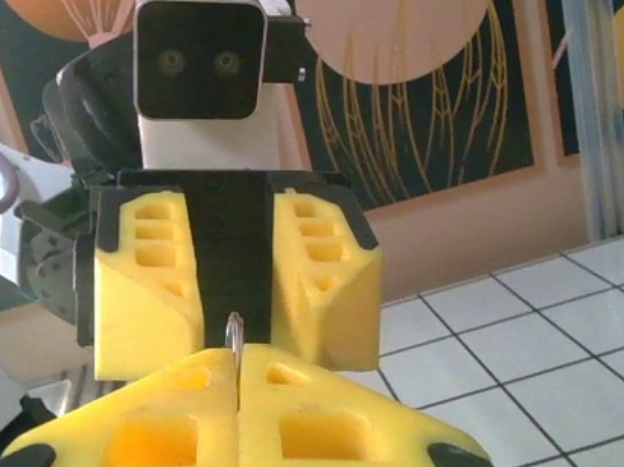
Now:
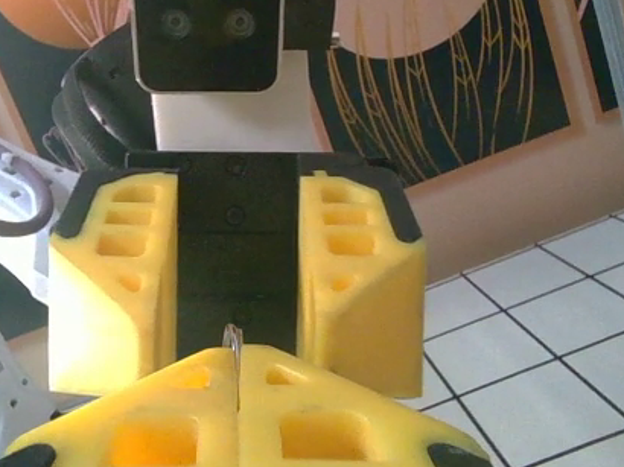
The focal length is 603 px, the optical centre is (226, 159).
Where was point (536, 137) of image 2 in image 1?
[501, 173]
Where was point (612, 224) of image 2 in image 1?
[561, 262]
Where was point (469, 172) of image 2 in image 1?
[436, 199]
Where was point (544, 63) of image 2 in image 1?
[516, 104]
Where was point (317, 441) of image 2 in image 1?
on the gripper
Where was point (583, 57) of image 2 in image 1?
[553, 102]
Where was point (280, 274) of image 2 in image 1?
moved
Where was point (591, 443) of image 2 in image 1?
out of view
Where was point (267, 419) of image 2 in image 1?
on the gripper
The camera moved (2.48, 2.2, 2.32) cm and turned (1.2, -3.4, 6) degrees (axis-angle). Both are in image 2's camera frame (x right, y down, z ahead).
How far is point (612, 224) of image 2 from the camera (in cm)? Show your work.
In image 1: (561, 262)
Lens distortion: small
Without the rotation = (561, 262) rotated by (-1.2, 3.4, -6) degrees = (621, 240)
Parallax in y = 240 - 224 = 16 px
Pixels from centre = 240 - 159 = 81 px
Depth = (focal length * move down - pixels from centre * move ahead) / parallax = (603 * 2.2 - 81 * 2.32) / 16 = (1326.6 - 187.92) / 16 = 1138.68 / 16 = 71.2 cm
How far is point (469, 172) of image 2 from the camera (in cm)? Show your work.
In image 1: (436, 199)
Lens distortion: small
Without the rotation = (436, 199) rotated by (-1.2, 3.4, -6) degrees = (481, 188)
Parallax in y = 188 - 172 = 16 px
Pixels from centre = 188 - 159 = 29 px
Depth = (focal length * move down - pixels from centre * move ahead) / parallax = (603 * 2.2 - 29 * 2.32) / 16 = (1326.6 - 67.28) / 16 = 1259.32 / 16 = 78.7 cm
